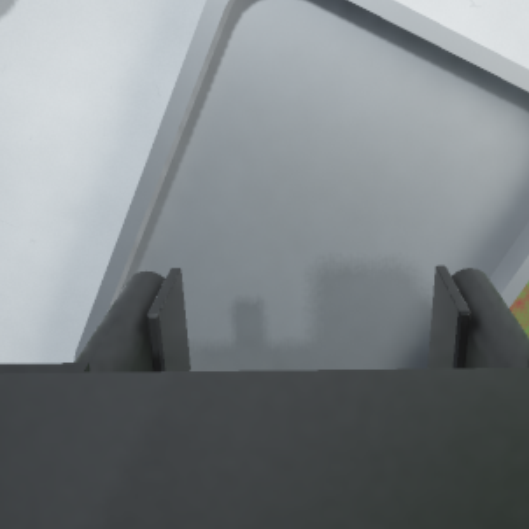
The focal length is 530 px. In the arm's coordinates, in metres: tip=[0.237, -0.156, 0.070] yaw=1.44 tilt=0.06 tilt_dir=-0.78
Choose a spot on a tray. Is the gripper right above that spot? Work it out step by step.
Tray: at (344, 174)
Spot straight below the gripper: (316, 170)
Offset right in the picture: about 0.009 m
Offset up in the picture: about -0.002 m
Picture right, in the arm's axes = (cos(yaw), sin(yaw)) = (cos(1.44), sin(1.44)) = (0.130, 0.991)
Picture up, in the arm's axes = (-sin(yaw), cos(yaw)) = (-0.991, 0.130)
Move = offset right * picture right + offset up * picture up = 0.009 * (0.130, 0.991) + (-0.002) * (-0.991, 0.130) = (0.003, 0.009) m
Target = tip + move = (0.237, -0.156) + (0.003, 0.009) = (0.240, -0.147) m
Length of the move = sqrt(0.003^2 + 0.009^2) = 0.009 m
Lined up (within 0.02 m)? 0.009 < 0.02, so yes
